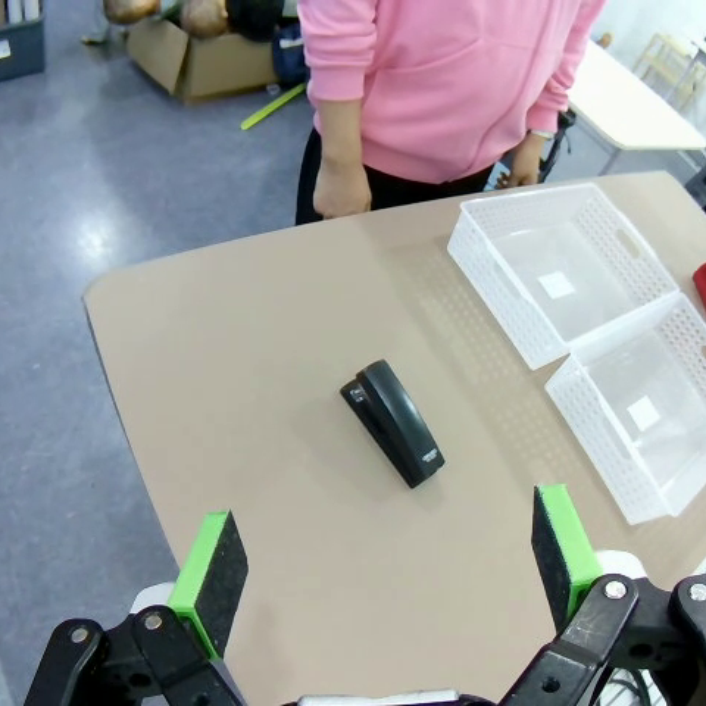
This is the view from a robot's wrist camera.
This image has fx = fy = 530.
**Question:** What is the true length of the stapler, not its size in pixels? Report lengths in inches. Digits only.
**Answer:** 4.5

